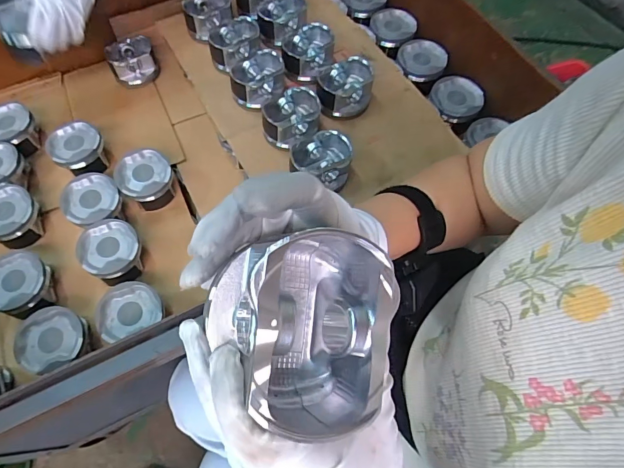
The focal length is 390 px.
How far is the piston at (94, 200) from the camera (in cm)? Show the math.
Opposite edges: (60, 200), (122, 200)
Physical size ≈ 10.3 cm
Size in the image = 122 - 60 = 62 px
Distance = focal length · physical size / size in the image = 390 · 10.3 / 62 = 64.8 cm
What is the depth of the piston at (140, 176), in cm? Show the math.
Opposite edges: (146, 148), (146, 211)
Physical size ≈ 10.6 cm
Size in the image = 211 - 148 = 63 px
Distance = focal length · physical size / size in the image = 390 · 10.6 / 63 = 65.6 cm
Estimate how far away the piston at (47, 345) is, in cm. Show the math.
Opposite edges: (14, 339), (90, 339)
Physical size ≈ 10.9 cm
Size in the image = 90 - 14 = 76 px
Distance = focal length · physical size / size in the image = 390 · 10.9 / 76 = 55.9 cm
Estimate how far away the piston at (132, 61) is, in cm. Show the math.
Opposite edges: (124, 38), (140, 86)
Physical size ≈ 10.4 cm
Size in the image = √((140 - 124)² + (86 - 38)²) = 51 px
Distance = focal length · physical size / size in the image = 390 · 10.4 / 51 = 79.5 cm
